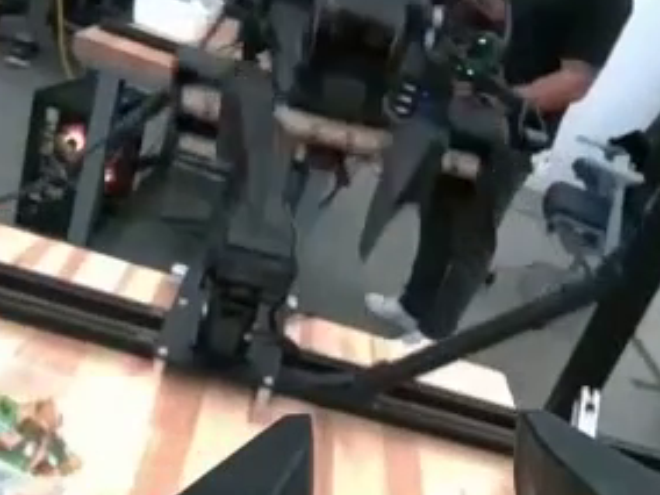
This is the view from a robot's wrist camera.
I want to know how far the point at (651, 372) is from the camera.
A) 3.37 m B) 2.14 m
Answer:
A
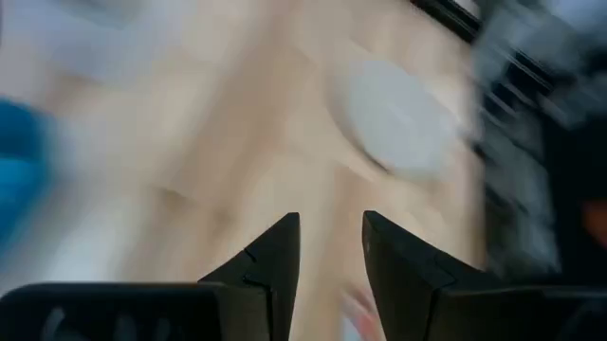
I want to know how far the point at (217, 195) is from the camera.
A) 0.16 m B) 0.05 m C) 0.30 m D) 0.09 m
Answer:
C
